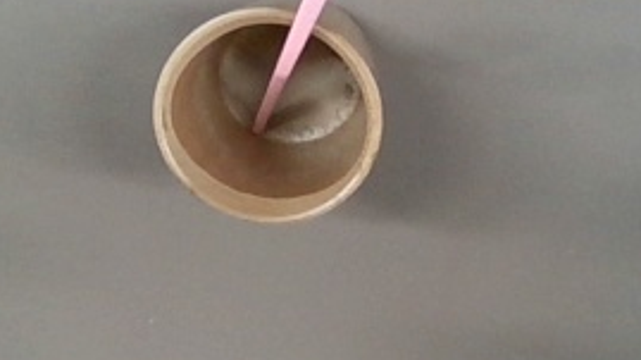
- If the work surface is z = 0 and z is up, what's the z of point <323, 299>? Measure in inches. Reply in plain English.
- Its height is 0.0 inches.
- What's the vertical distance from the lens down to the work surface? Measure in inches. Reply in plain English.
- It's 18.0 inches up.
